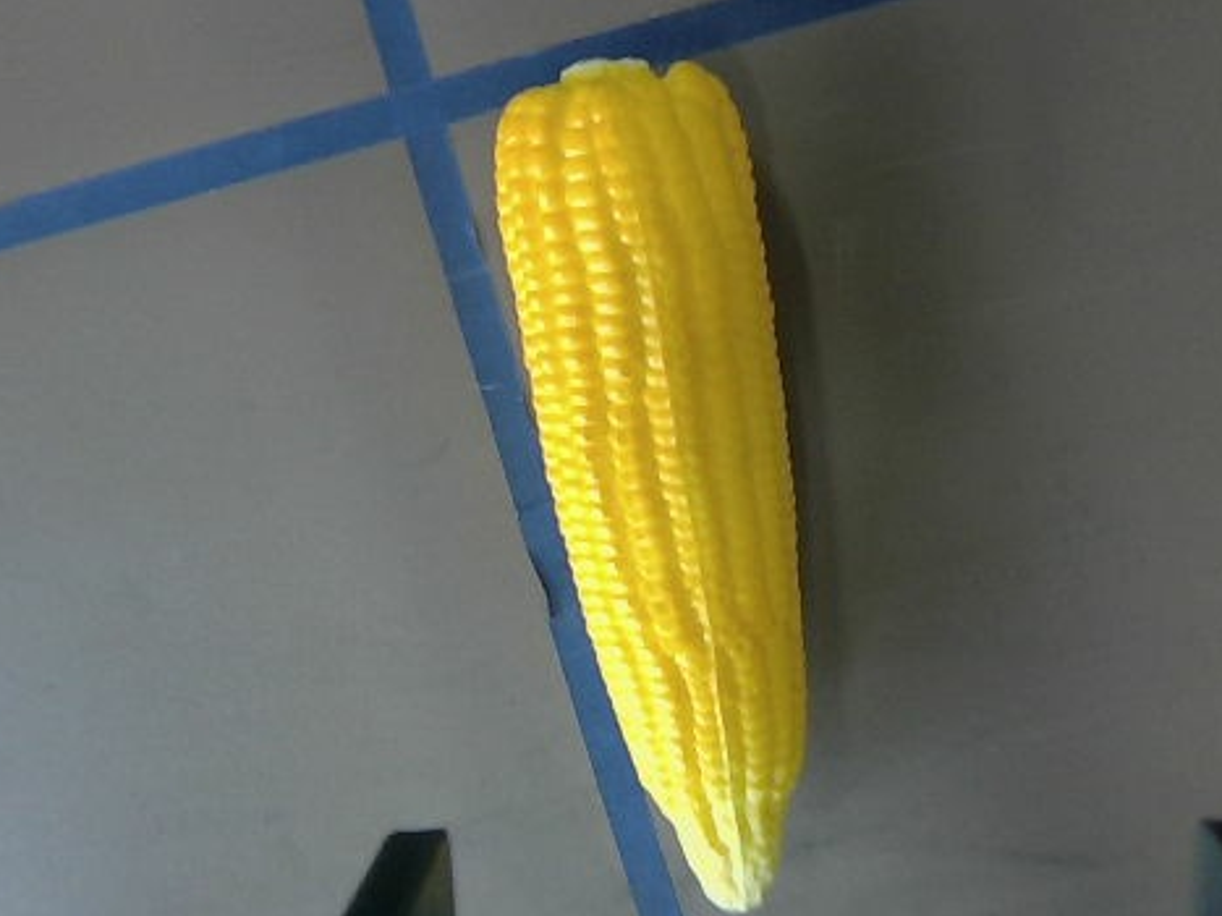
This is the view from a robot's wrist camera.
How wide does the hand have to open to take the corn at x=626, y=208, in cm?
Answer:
Roughly 4.8cm
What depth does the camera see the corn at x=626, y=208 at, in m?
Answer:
Roughly 0.220m
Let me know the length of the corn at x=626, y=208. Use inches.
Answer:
Roughly 7.2in
